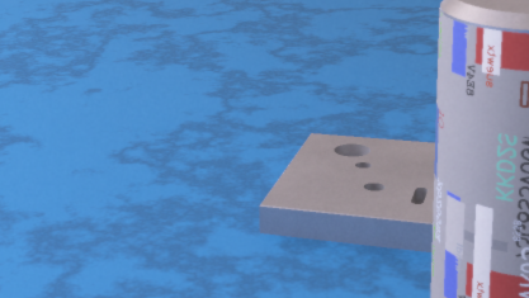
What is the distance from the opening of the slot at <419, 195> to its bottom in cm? about 0.6 cm
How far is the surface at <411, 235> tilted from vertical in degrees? about 0°
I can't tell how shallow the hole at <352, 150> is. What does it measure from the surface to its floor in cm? about 0.5 cm
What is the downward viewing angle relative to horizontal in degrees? about 20°
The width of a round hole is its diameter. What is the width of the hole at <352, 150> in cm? about 1.8 cm
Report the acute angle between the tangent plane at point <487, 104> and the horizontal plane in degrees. about 90°
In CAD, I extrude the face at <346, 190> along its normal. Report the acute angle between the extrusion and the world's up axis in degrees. about 0°
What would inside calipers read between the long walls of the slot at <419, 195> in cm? about 0.5 cm
